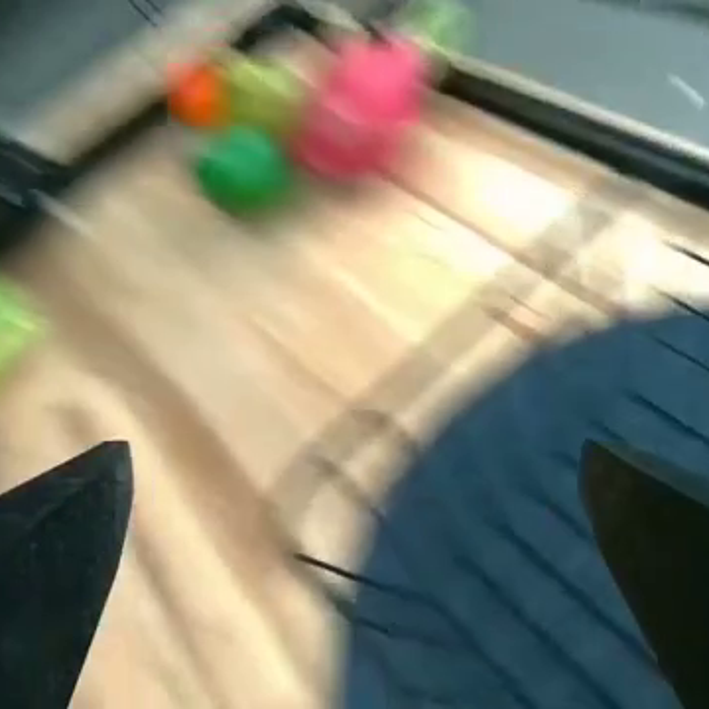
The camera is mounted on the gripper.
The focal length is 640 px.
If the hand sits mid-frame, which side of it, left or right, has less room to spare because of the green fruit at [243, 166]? Left.
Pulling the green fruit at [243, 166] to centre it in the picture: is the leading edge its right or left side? Right.
